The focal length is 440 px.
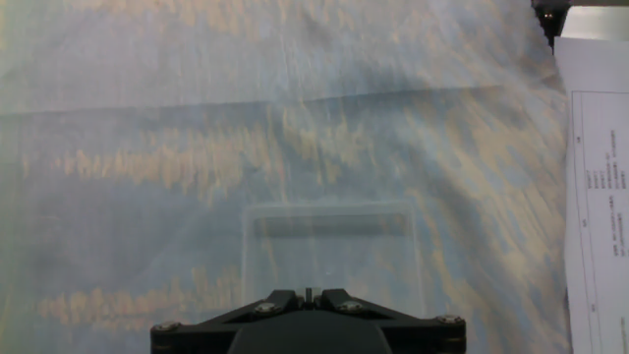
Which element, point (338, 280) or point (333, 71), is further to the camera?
point (333, 71)

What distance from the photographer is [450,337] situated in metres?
0.116

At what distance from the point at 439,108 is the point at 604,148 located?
5.10 inches

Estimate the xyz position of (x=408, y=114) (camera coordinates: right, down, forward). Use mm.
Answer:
(72, -46, 352)

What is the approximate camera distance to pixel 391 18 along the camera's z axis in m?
0.365

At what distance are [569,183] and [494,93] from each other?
3.48 inches

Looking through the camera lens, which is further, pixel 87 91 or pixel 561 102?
pixel 87 91

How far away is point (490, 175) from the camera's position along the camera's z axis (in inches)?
13.41

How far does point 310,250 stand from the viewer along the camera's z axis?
13.36 inches

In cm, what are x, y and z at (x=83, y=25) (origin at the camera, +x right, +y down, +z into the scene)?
(-19.6, -12.3, 37.3)

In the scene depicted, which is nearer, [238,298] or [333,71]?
[238,298]

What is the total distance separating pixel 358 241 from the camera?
0.339 metres

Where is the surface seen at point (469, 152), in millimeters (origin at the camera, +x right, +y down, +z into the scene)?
(118, -16, 345)

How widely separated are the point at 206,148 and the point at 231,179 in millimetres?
32

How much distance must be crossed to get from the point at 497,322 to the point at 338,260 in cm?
12.4

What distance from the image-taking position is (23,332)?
33.6 cm

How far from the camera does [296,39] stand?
0.365 metres

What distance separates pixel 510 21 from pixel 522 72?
0.043 m

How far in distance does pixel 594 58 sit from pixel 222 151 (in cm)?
30.4

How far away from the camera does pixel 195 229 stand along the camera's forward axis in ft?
1.130

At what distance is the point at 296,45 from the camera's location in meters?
0.365
